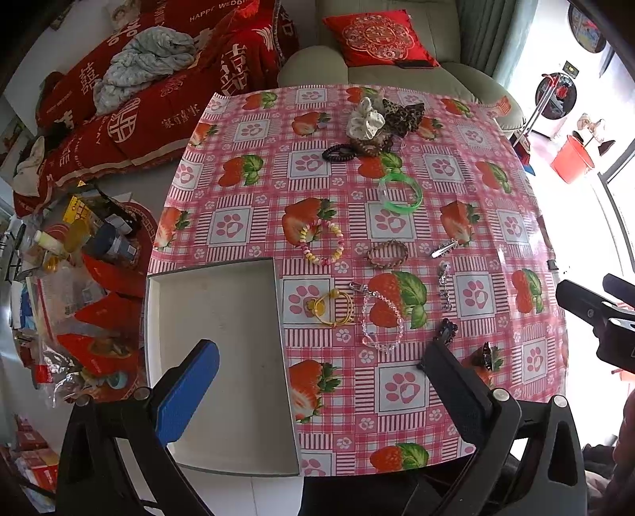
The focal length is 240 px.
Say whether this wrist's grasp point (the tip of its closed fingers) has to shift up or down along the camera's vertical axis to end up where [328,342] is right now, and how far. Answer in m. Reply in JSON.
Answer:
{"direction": "down", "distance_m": 0.060}

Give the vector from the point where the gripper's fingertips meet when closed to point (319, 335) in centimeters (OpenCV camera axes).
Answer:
(0.0, 5.2, 18.8)

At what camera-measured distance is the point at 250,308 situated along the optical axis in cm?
32.9

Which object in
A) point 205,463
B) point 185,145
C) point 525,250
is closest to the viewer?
point 205,463

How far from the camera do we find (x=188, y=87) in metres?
0.77

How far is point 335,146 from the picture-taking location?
1.349 feet

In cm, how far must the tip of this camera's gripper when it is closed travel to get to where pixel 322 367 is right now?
19.7

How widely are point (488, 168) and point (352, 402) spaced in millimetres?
520

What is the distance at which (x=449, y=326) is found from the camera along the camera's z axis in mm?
304

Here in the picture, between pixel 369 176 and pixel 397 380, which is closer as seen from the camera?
pixel 397 380

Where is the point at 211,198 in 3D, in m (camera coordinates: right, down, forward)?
(-0.198, -0.132, 0.404)

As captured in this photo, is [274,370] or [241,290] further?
[241,290]

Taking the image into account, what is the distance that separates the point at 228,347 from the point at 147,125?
1.26 meters

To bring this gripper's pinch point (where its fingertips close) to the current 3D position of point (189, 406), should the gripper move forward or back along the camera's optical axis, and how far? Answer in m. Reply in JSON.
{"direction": "back", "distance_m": 0.054}

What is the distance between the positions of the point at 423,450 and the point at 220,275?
15.41 inches

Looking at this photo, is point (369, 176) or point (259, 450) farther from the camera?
point (369, 176)

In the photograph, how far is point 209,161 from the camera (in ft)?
1.43

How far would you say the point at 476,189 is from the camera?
1.243ft

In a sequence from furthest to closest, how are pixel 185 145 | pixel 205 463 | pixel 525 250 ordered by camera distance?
pixel 185 145
pixel 525 250
pixel 205 463

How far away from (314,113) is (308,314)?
0.43m

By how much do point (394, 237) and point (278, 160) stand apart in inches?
9.96

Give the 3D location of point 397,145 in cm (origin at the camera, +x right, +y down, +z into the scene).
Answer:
(15.2, -24.7, 42.2)

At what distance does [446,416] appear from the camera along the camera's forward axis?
269 mm

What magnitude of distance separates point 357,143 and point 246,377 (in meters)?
0.42

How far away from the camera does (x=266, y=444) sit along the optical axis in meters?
0.27

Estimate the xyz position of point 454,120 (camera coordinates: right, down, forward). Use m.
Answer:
(0.330, -0.369, 0.452)

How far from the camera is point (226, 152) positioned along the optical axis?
442 millimetres
